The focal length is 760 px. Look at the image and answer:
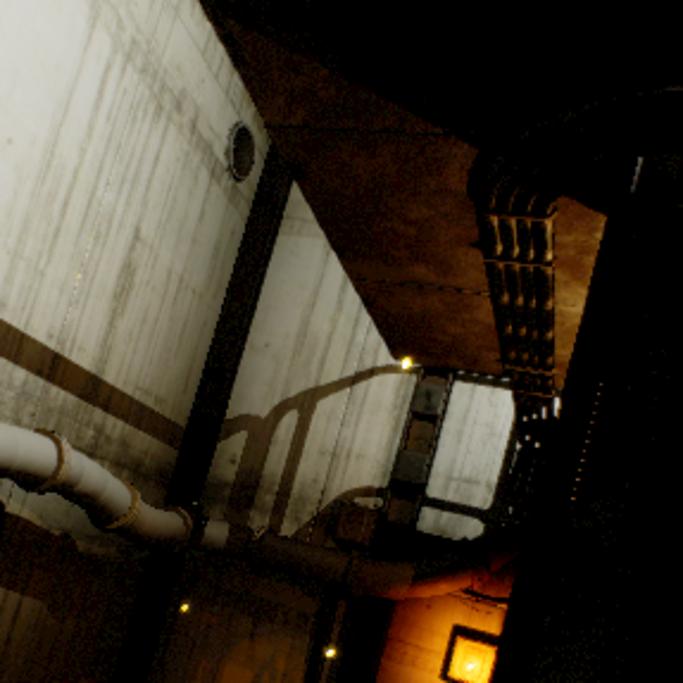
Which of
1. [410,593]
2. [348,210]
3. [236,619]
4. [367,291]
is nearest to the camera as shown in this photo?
[348,210]

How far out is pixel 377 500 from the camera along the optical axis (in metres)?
10.9

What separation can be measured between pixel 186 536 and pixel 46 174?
4.62 m

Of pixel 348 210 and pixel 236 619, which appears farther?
pixel 236 619

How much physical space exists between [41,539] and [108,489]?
1.63 metres

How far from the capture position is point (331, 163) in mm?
5093

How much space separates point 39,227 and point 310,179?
4.37m

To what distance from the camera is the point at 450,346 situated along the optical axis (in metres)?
7.58

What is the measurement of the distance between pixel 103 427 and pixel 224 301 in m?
3.42

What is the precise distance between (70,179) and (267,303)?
429 centimetres

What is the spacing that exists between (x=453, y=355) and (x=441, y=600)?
4091 millimetres

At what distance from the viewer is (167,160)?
35.0 feet

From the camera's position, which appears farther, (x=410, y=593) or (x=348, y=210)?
(x=410, y=593)

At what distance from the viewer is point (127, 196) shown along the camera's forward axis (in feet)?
32.5

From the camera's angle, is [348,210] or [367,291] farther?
[367,291]

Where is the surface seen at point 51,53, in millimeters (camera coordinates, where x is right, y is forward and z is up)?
(-3030, 8468, 2853)

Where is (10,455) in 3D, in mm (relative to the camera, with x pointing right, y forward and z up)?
(-2995, 6605, -1032)

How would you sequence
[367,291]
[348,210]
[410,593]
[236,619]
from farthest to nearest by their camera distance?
[236,619] > [410,593] > [367,291] > [348,210]

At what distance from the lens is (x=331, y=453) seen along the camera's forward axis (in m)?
11.3

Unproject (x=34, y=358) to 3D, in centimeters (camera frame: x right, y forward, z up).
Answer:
(-349, 854, -22)

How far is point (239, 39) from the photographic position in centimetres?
424

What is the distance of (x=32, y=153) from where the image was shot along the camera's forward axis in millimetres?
8300

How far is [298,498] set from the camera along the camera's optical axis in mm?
11193
